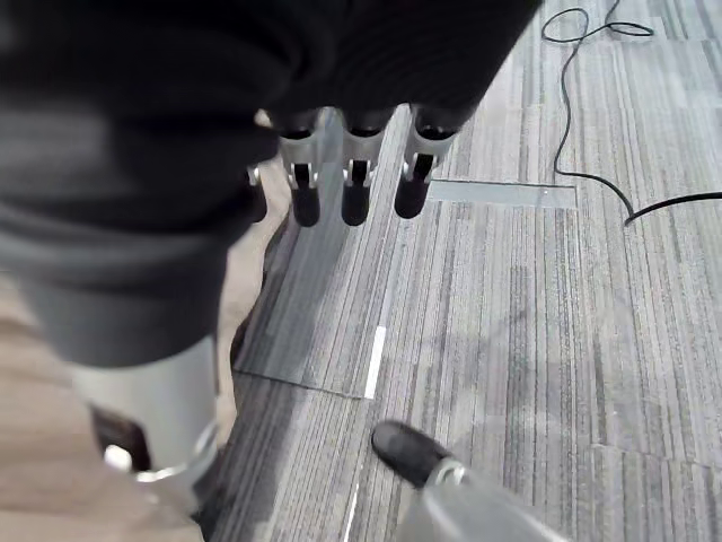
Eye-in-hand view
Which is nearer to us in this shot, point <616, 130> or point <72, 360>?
Point <72, 360>
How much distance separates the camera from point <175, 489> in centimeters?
About 9.7 cm
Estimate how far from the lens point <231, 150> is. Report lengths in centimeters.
About 6.4 cm
